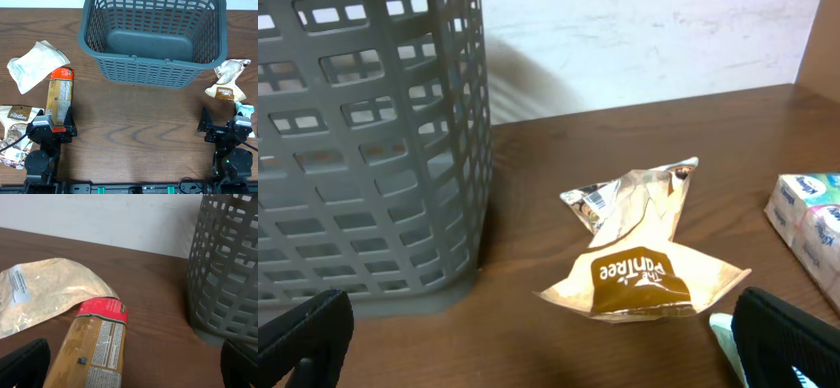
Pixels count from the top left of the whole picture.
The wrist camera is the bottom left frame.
Straight-line range from the fingertips to the pale packet at pixel (35, 292): 10.7 in.
